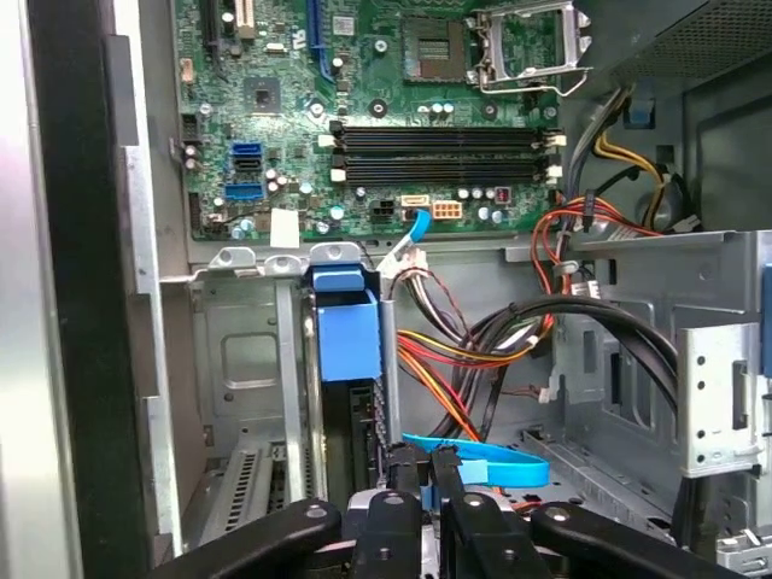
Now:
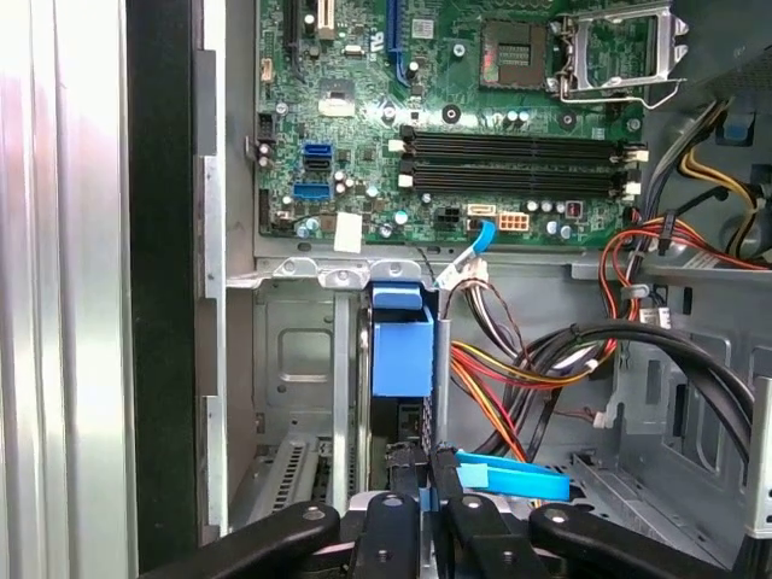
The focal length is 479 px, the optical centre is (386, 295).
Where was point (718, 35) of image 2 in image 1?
[616, 26]
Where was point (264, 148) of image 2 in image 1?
[191, 150]
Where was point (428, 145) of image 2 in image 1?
[358, 139]
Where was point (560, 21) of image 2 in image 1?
[474, 16]
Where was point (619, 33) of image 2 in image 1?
[529, 27]
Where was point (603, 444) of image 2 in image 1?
[550, 418]
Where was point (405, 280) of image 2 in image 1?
[345, 262]
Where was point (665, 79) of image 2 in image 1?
[574, 67]
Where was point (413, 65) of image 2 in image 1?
[336, 62]
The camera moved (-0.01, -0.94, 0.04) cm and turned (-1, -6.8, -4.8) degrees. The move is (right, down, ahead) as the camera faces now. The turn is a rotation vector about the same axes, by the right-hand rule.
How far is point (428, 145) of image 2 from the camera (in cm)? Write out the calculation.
In image 1: (358, 139)
Lens distortion: small
Without the rotation = (358, 139) rotated by (1, 6.8, 4.8) degrees = (428, 130)
Disparity in y = 130 - 145 = -15 px
Pixels from centre = 130 - 295 = -165 px
Depth = (focal length × move down - pixels from centre × move ahead) / disparity = (479 × (-0.94) - (-165) × 0.04) / (-15) = (-450.26 - (-6.6)) / (-15) = -443.66 / (-15) = 29.6 cm
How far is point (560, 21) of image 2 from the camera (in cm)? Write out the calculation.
In image 1: (474, 16)
Lens distortion: small
Without the rotation = (474, 16) rotated by (1, 6.8, 4.8) degrees = (560, 6)
Disparity in y = 6 - 21 = -15 px
Pixels from centre = 6 - 295 = -289 px
Depth = (focal length × move down - pixels from centre × move ahead) / disparity = (479 × (-0.94) - (-289) × 0.04) / (-15) = (-450.26 - (-11.56)) / (-15) = -438.7 / (-15) = 29.2 cm
